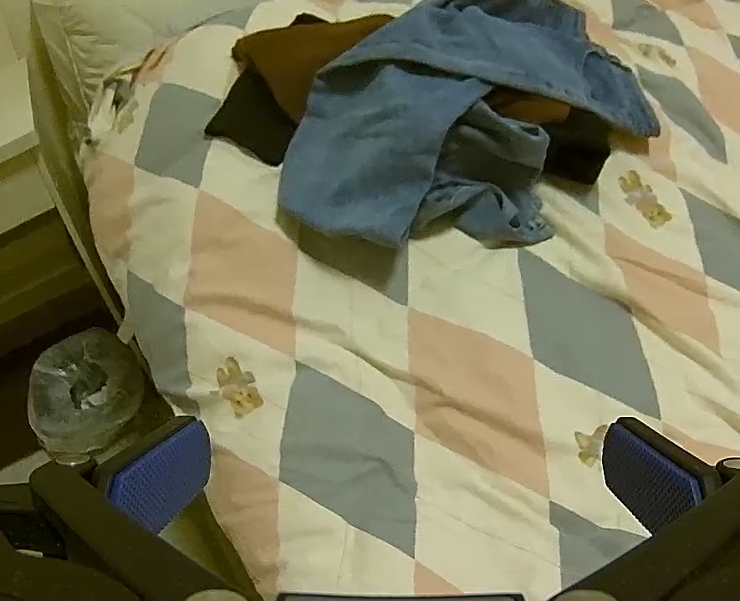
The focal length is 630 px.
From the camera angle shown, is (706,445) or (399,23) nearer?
(706,445)

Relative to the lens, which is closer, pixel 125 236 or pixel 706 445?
pixel 706 445

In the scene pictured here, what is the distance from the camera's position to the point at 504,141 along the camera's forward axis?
597 mm

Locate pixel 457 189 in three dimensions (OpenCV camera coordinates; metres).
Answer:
(0.089, -0.113, 0.622)

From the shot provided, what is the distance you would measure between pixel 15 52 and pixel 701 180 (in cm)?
112.8

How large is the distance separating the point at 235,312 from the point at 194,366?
6.9 centimetres

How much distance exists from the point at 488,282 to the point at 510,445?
0.570 feet

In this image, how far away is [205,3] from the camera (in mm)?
886

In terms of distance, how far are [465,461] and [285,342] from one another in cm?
20.6

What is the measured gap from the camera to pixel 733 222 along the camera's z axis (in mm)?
630

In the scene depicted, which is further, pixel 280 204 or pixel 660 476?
pixel 280 204

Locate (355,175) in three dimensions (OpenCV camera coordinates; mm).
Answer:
(-15, -123, 609)

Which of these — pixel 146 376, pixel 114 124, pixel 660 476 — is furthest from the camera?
pixel 146 376

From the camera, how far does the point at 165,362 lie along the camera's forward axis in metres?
0.630

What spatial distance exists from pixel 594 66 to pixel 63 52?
839 mm

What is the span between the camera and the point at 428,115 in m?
0.580

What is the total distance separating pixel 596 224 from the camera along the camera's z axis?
2.129 ft

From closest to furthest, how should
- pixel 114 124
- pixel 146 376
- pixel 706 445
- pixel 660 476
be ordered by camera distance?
pixel 660 476 → pixel 706 445 → pixel 114 124 → pixel 146 376

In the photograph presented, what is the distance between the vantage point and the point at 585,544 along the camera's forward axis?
447 millimetres

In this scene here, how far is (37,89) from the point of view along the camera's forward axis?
98.9cm

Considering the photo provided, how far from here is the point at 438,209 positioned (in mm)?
614

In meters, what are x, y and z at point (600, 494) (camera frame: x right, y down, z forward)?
(0.188, 0.161, 0.471)

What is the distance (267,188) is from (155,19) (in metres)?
0.436
